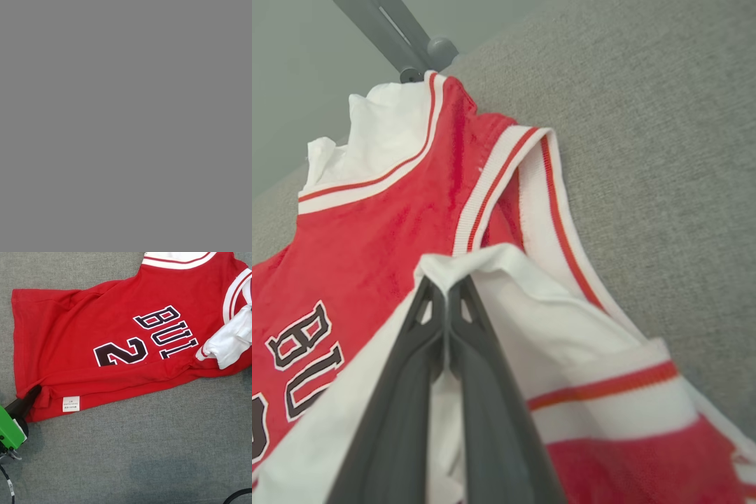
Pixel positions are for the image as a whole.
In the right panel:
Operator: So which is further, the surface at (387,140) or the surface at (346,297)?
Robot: surface at (387,140)
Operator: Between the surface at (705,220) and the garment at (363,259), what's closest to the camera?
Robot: surface at (705,220)
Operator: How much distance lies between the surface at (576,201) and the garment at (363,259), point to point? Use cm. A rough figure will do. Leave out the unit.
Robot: 12
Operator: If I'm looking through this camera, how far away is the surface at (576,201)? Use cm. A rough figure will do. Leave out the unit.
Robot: 16
